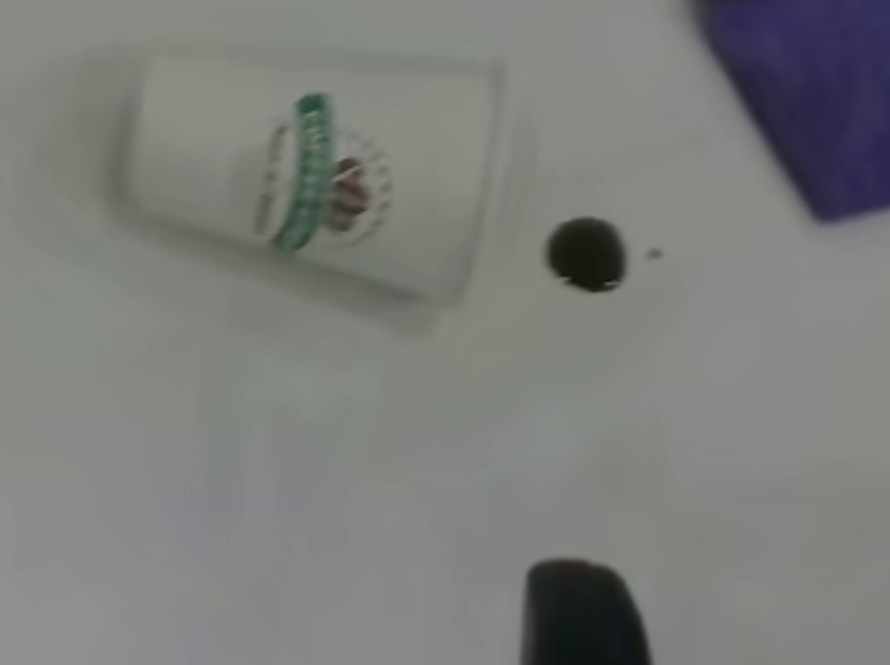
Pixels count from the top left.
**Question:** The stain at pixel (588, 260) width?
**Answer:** 31 millimetres

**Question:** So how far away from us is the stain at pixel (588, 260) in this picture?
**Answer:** 588 millimetres

